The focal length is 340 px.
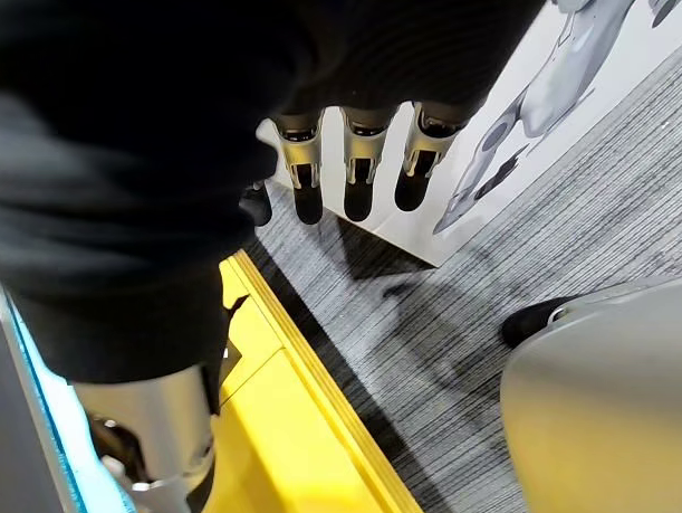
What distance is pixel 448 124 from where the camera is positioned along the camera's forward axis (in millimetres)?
103

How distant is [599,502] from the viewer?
12.0 centimetres

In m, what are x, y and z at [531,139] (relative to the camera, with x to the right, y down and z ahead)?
(0.201, -0.123, 0.364)

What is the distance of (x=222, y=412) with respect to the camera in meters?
0.483

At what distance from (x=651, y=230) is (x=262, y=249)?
652 millimetres

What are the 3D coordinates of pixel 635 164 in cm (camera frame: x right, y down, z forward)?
(40.0, -12.4, 46.6)

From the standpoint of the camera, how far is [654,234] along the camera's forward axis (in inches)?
17.66

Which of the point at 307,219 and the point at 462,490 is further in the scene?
the point at 462,490

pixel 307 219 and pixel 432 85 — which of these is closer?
pixel 432 85

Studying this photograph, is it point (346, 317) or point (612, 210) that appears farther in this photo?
point (346, 317)

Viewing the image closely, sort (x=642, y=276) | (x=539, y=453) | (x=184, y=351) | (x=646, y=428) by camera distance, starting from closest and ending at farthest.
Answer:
1. (x=184, y=351)
2. (x=646, y=428)
3. (x=539, y=453)
4. (x=642, y=276)

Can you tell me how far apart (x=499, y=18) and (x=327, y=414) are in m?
0.449

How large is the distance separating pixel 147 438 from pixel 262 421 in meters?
0.439

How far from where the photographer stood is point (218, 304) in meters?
0.065

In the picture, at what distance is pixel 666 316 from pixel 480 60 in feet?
0.340

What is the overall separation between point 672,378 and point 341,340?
568mm

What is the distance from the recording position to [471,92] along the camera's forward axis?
74 millimetres

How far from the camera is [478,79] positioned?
71mm

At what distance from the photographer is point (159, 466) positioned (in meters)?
0.067

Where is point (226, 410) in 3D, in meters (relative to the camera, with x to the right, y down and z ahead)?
(-0.170, 0.228, 0.481)

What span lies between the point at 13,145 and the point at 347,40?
0.153 ft

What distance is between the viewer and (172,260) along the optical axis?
5.1 centimetres

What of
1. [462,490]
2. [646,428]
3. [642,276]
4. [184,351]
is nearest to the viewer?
[184,351]
